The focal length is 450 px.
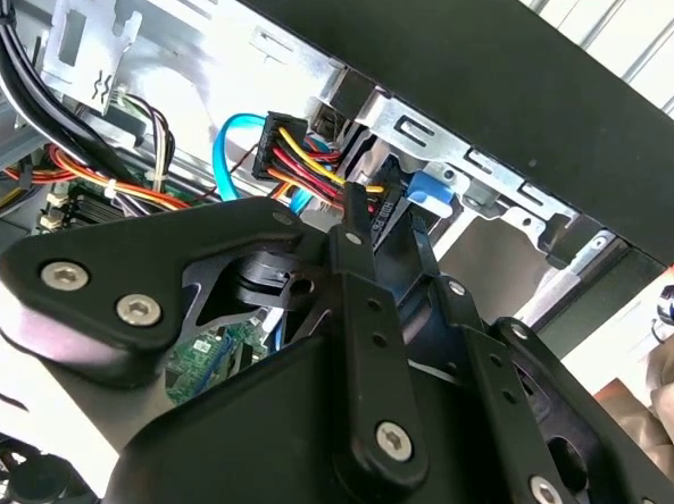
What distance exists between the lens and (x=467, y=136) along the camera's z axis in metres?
0.128

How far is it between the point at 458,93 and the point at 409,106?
0.014 metres

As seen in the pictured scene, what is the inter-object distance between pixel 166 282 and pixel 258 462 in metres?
0.034

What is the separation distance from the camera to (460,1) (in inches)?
4.34

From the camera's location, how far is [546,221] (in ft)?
0.522

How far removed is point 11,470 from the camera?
329 mm

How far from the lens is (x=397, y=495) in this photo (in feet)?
0.201

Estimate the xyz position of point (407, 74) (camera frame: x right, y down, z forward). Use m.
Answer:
(0.019, -0.048, 0.120)

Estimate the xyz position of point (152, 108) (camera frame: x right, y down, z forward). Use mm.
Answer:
(-104, -81, 253)

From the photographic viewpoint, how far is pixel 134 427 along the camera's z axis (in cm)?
6.5

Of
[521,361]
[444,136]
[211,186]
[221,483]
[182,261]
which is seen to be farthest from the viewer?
[211,186]

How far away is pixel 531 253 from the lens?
0.637ft

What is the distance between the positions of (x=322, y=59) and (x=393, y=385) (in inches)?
3.51

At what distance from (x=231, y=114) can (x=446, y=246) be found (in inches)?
7.47

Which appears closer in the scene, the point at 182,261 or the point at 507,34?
the point at 182,261

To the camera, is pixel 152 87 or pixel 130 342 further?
pixel 152 87

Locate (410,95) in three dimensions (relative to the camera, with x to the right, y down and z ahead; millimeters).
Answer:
(20, -43, 123)

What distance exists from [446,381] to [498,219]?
17.2 centimetres

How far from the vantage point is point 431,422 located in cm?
8.1

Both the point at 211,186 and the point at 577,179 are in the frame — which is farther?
the point at 211,186

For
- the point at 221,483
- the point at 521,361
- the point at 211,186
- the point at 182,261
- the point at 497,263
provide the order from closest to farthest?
the point at 221,483 → the point at 182,261 → the point at 521,361 → the point at 497,263 → the point at 211,186

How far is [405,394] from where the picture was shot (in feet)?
0.244
